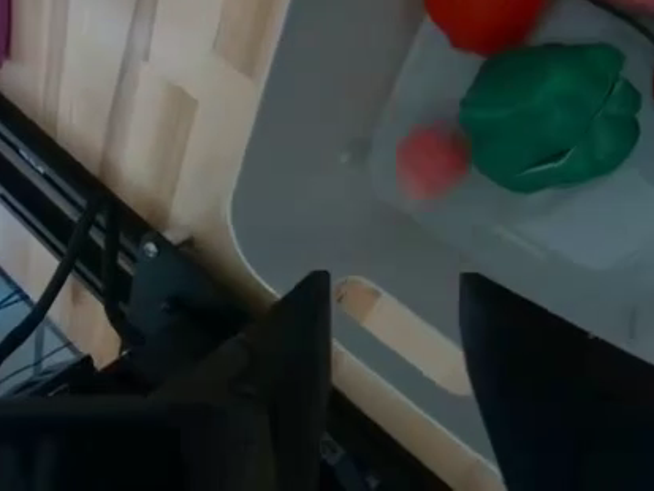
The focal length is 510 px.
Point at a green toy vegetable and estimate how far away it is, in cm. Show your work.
Pixel: (551, 103)
Edge pixels: (538, 47), (564, 183)
Size in pixels = √((564 − 538)² + (183 − 47)²) = 138 px
Actual size ≈ 4.0 cm
Depth = focal length × actual size / size in pixels = 510 × 4.0 / 138 = 14.8 cm
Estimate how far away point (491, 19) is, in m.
0.157
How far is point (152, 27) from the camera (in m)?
0.275
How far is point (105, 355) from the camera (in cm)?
42.0
